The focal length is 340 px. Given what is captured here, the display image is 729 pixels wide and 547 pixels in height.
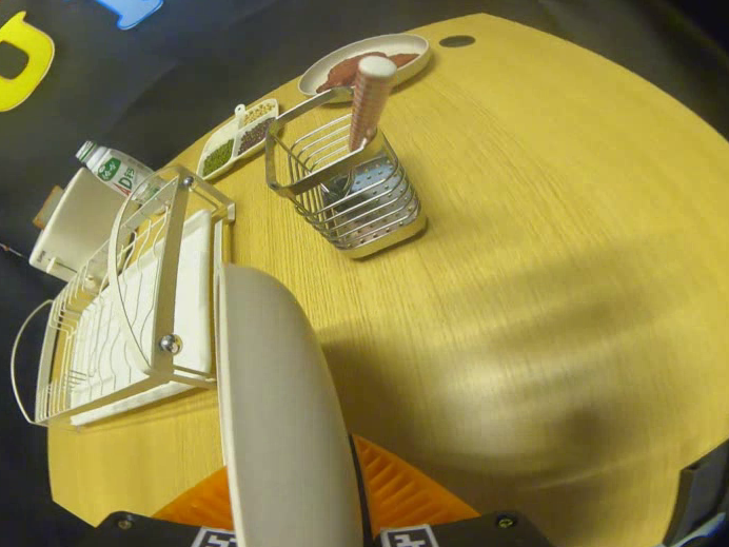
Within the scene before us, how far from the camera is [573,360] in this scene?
0.521 ft

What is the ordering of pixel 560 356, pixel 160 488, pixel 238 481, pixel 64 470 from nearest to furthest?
1. pixel 238 481
2. pixel 560 356
3. pixel 160 488
4. pixel 64 470

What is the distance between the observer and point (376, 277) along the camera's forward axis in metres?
0.25

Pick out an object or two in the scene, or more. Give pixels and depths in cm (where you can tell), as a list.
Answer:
- wooden table [566,261]: 19.3 cm
- pinkish handle [369,98]
- small divided tray [239,137]: 47.8 cm
- bottle [115,170]: 39.9 cm
- white board [76,225]: 39.6 cm
- white wire dish rack [134,319]

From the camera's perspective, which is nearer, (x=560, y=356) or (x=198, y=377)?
(x=560, y=356)

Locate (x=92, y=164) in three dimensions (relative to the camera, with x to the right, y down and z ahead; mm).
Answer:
(-396, -204, 374)

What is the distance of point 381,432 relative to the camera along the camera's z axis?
0.18 metres

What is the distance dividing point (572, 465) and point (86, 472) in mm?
592

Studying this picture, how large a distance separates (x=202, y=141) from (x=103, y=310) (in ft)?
1.38

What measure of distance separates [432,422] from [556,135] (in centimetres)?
28.2

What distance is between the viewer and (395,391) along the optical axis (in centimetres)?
19.7

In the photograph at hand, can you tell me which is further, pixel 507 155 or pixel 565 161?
pixel 507 155

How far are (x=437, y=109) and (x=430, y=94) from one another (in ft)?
0.16

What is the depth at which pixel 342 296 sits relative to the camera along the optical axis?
25.8 cm

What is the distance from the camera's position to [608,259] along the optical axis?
17.9 cm

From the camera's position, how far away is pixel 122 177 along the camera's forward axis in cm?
41.3

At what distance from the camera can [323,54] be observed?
605 millimetres

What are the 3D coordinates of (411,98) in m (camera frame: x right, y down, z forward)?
(0.065, -0.250, 0.376)
